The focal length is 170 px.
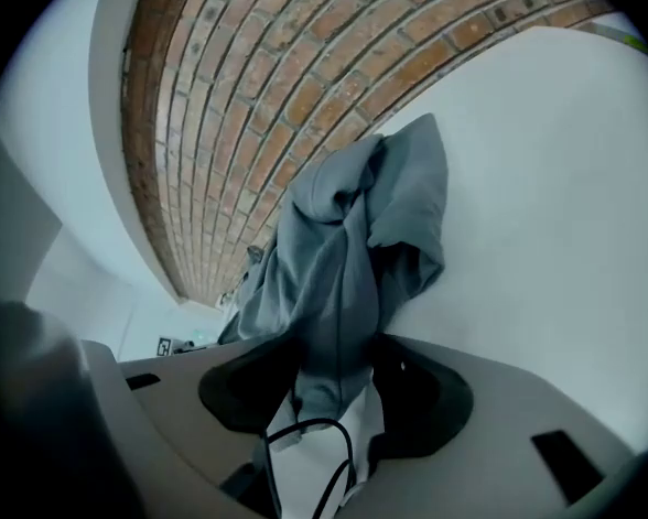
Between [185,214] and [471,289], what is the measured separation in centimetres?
90.0

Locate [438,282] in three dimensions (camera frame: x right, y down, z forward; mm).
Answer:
(70, 15, 89)

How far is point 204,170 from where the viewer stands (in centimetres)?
42.8

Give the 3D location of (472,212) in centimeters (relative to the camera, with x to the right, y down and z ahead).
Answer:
(9.2, -3.0, 8.0)

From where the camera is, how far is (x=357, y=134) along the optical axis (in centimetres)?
32.1

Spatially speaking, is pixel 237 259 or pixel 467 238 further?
pixel 237 259

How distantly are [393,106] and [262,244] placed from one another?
0.679 metres

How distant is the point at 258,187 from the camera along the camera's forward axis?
1.566 ft

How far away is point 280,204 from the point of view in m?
0.525

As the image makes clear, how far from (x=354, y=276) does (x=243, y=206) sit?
1.892ft

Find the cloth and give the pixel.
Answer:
(347, 250)

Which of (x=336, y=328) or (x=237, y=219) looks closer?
(x=336, y=328)

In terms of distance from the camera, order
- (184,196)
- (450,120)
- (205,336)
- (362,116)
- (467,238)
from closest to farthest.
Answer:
(467,238), (450,120), (362,116), (184,196), (205,336)

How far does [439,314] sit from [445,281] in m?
0.020

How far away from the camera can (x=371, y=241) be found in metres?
0.109

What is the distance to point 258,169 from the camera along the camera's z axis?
1.385 ft

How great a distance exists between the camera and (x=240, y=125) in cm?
31.7

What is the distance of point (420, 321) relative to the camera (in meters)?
0.090
